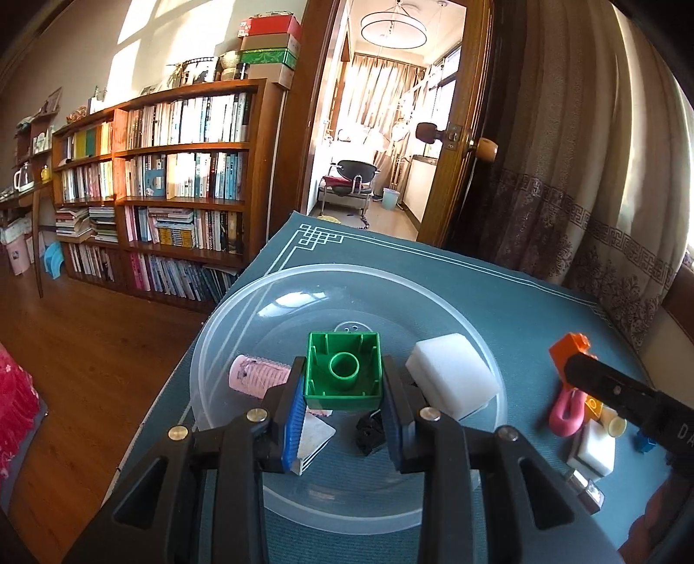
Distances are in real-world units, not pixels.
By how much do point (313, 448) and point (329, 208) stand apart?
324.5 centimetres

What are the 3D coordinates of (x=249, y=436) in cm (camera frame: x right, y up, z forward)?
(-2.7, -4.1, 6.8)

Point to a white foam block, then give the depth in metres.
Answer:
(453, 373), 0.156 metres

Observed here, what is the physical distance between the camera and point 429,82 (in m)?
2.817

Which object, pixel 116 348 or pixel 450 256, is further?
pixel 116 348

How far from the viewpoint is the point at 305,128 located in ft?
3.184

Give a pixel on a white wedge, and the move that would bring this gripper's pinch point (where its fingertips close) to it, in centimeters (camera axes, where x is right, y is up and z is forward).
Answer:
(315, 434), offset (-1.5, -4.5, 0.9)

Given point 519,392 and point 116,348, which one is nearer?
point 519,392

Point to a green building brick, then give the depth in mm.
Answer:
(344, 370), 116 mm

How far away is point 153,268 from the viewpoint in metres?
1.165

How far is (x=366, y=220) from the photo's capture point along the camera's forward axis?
3.085 metres

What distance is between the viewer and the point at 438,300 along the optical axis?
0.240 m

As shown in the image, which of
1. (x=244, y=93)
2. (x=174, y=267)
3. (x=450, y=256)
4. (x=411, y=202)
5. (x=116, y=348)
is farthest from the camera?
(x=411, y=202)

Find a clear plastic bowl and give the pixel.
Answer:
(226, 347)

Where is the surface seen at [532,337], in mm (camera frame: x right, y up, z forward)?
(255, -55, 286)

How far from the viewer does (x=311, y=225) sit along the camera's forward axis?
43.6 centimetres

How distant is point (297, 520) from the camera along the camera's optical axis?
0.285ft

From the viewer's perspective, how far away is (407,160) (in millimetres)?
3634

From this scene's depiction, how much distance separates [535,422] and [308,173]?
126.3cm

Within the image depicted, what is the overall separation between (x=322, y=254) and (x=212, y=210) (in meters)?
0.908

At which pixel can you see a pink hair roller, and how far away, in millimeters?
(256,375), 159 millimeters

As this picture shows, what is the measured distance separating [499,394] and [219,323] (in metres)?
0.212

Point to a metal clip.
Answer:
[586, 488]
